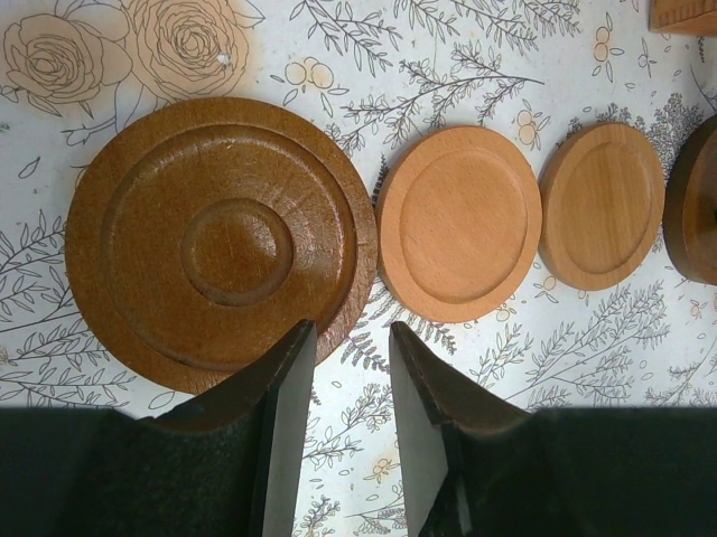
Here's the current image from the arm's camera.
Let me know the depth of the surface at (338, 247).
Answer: From where the picture was taken, the surface at (338, 247) is about 17.3 cm away.
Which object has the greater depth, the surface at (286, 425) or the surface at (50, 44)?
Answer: Between the surface at (286, 425) and the surface at (50, 44), the object deeper in the scene is the surface at (50, 44).
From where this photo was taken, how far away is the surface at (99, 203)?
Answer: From the lens, the surface at (99, 203) is about 13.6 cm away.
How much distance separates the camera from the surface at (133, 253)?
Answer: Along the camera's viewing axis, the surface at (133, 253) is 14.6 cm out.
